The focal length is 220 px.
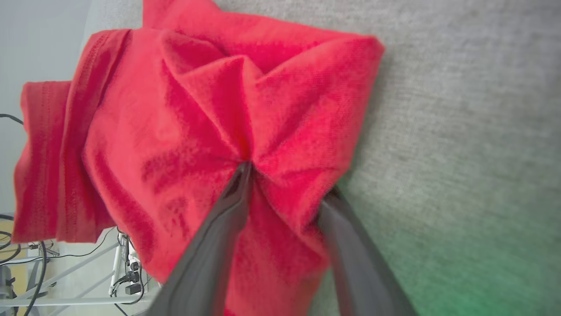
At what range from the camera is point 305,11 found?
0.327 feet
